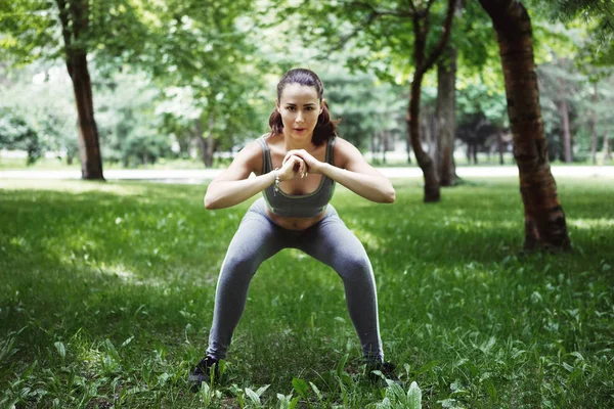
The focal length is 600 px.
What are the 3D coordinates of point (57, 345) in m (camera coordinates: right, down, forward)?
(-1.54, 0.87, 3.72)

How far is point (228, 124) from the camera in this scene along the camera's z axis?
38719 mm

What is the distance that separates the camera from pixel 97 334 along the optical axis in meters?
4.29

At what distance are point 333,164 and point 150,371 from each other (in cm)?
162

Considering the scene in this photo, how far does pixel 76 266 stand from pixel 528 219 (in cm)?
521

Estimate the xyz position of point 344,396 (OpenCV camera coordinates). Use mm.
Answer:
(186, 955, 2988)

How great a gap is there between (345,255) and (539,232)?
4.60 m

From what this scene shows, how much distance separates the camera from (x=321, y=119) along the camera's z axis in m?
3.53

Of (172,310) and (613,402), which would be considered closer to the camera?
(613,402)

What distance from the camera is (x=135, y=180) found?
22906 millimetres

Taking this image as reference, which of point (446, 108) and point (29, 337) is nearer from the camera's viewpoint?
point (29, 337)

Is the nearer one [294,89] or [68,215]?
[294,89]

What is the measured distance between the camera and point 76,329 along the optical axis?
14.4 feet

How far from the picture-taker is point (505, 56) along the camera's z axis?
6.96 m

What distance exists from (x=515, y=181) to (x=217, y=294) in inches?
921

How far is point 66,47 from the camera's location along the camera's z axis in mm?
15883

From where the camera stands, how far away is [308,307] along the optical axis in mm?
5000

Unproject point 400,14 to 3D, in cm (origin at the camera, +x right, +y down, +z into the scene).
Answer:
(190, -385, 1218)

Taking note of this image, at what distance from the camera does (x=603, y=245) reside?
7.55 metres

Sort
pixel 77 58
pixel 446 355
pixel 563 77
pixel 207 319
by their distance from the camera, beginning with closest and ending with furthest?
pixel 446 355 → pixel 207 319 → pixel 77 58 → pixel 563 77

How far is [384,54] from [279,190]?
14593 millimetres

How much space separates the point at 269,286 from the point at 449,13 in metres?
7.90

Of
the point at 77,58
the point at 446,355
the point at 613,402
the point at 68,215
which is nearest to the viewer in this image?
the point at 613,402
